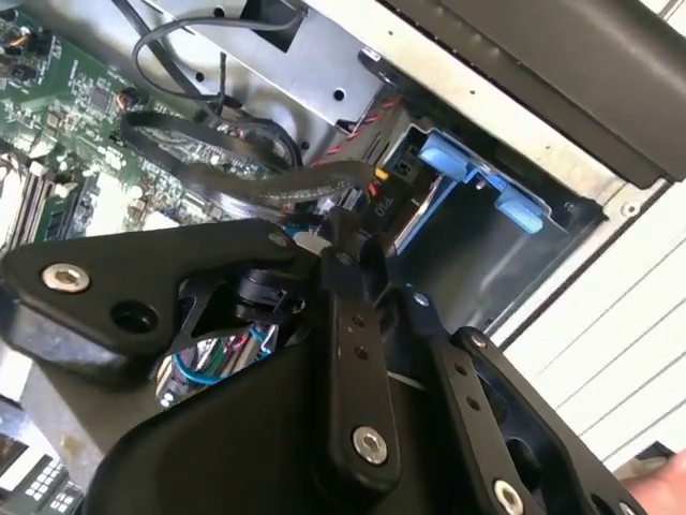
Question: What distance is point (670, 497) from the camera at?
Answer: roughly 57.6 cm

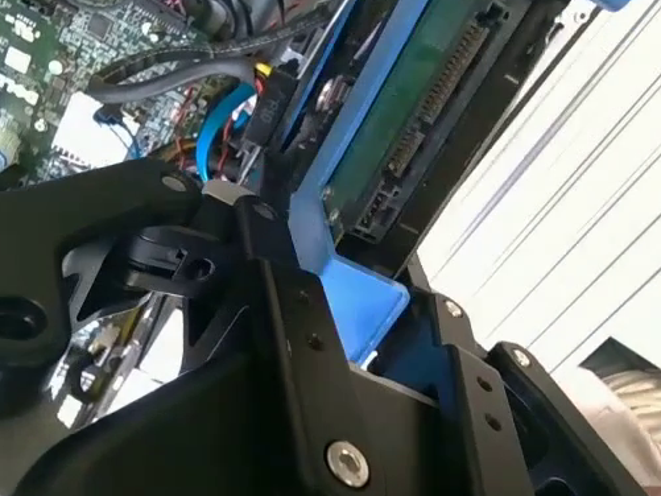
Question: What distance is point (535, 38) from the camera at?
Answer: roughly 11.1 cm

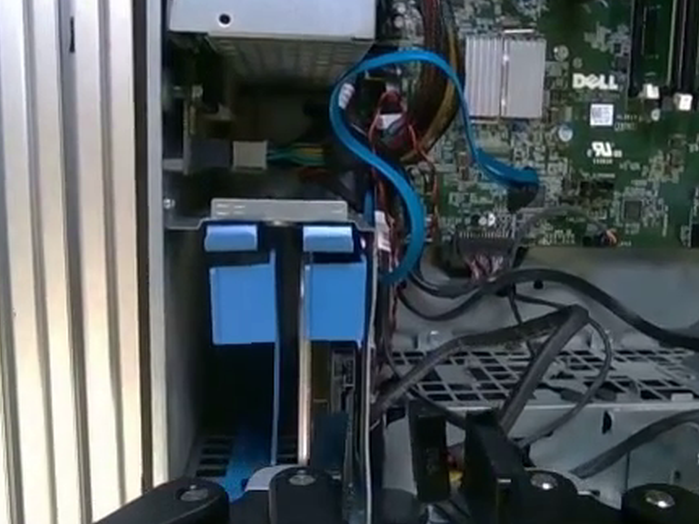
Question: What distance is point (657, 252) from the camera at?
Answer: roughly 38.4 cm

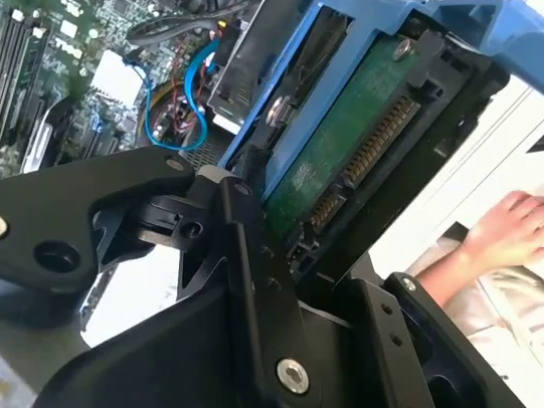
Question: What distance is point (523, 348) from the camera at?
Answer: roughly 65.5 cm

